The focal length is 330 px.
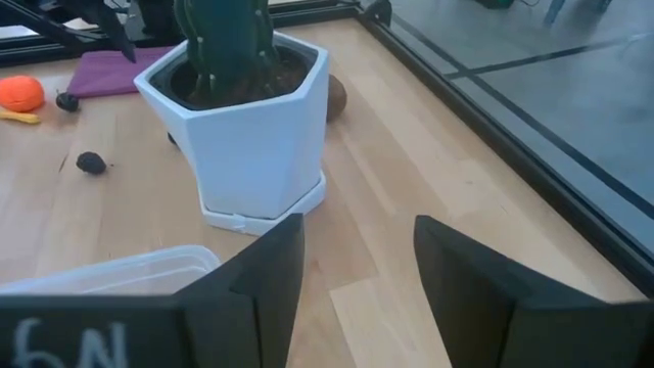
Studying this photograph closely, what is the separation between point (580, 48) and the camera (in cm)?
229.2

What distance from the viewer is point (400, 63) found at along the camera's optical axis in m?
0.527

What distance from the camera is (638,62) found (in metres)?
2.120

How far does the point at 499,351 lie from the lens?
0.211 feet

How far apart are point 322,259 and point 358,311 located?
0.176ft

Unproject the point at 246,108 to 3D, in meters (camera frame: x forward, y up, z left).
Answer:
(0.209, 0.047, 0.049)

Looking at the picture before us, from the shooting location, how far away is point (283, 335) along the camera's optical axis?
0.083m

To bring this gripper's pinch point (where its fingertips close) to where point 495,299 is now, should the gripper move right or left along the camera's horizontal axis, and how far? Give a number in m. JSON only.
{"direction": "right", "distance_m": 0.022}

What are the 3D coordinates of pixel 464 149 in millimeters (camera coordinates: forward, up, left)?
(386, 39, -159)

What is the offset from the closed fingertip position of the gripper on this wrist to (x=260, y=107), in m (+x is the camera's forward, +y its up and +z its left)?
(0.102, 0.066, 0.052)

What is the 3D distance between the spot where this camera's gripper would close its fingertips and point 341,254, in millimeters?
189

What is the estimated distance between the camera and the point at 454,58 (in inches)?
85.47

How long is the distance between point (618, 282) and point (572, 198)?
0.266ft

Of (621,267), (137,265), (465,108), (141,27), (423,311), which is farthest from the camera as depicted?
(141,27)

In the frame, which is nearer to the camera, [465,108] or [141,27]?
[465,108]

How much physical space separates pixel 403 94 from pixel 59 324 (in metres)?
0.473

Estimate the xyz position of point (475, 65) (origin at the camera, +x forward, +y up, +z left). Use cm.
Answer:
(211.3, 74.5, -94.3)

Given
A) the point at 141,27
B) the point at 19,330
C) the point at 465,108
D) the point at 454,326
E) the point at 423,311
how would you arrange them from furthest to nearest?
1. the point at 141,27
2. the point at 465,108
3. the point at 423,311
4. the point at 454,326
5. the point at 19,330

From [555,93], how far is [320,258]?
7.108 ft

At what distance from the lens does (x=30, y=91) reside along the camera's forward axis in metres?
0.426

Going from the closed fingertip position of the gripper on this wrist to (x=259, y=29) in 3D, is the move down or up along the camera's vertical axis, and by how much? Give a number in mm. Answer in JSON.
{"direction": "up", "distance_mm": 118}

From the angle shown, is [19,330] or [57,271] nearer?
[19,330]

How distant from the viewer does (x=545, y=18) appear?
2.567m

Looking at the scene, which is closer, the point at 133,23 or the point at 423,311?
the point at 423,311

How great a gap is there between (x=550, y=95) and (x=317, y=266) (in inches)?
83.98

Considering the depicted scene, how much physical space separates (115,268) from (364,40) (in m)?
0.523

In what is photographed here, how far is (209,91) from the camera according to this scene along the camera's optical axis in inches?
9.29
